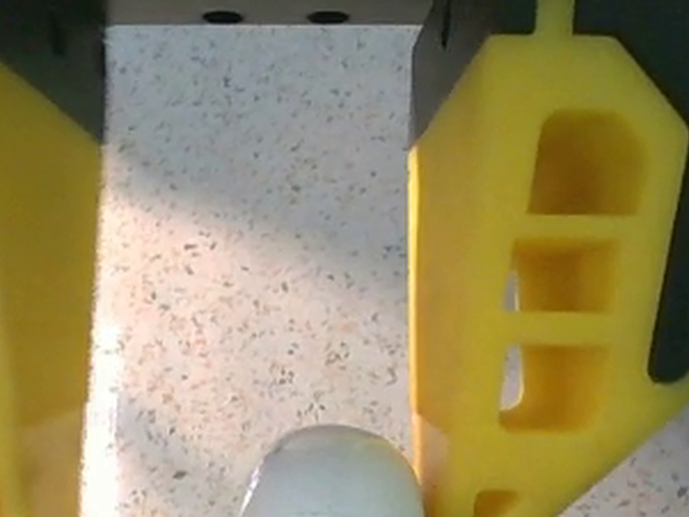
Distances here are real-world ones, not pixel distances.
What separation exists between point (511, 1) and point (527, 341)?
1.26 inches

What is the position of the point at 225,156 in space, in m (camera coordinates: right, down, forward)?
(-0.055, -0.047, 0.412)

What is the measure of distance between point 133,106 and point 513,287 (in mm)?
363

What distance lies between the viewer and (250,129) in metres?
0.416

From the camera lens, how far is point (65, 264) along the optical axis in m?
0.107

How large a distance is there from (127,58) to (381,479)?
15.29 inches

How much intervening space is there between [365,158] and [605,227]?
32.2 centimetres

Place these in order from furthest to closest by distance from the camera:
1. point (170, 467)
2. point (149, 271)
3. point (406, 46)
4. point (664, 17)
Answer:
1. point (406, 46)
2. point (149, 271)
3. point (170, 467)
4. point (664, 17)

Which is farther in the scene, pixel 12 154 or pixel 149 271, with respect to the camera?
pixel 149 271

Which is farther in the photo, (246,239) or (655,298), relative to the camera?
(246,239)

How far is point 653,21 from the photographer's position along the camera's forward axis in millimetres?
82

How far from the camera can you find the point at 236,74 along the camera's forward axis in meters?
0.430

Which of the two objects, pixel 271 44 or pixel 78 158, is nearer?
pixel 78 158

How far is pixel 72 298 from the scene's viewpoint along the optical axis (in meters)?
0.109

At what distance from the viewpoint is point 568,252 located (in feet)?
0.297

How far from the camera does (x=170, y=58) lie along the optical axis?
0.437 meters

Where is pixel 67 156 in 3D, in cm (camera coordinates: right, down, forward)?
(-3.4, -1.3, 11.0)

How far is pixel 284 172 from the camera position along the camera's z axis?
406 mm

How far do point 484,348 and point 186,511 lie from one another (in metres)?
0.285

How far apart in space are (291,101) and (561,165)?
33.9 centimetres

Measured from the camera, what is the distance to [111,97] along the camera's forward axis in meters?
0.430

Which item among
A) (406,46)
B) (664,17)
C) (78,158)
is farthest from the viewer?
(406,46)

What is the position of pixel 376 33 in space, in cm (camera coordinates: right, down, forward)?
(1.5, -10.7, 43.3)
